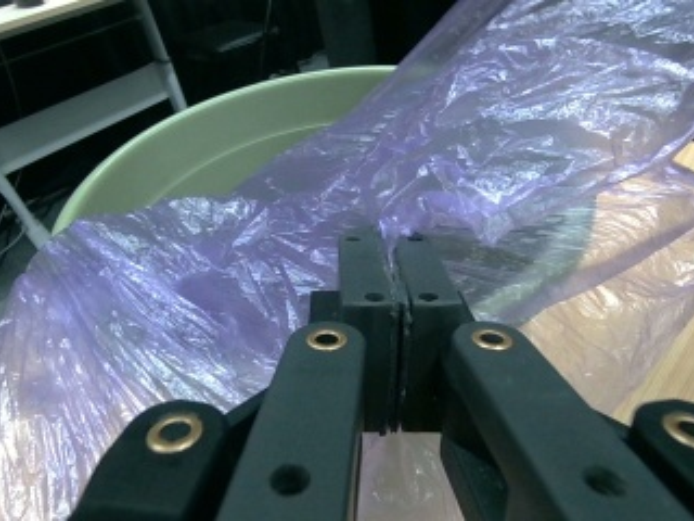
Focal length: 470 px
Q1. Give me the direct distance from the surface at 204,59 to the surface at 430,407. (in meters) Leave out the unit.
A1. 2.05

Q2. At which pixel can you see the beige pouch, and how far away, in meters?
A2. Not found

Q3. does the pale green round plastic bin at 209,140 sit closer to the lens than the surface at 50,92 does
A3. Yes

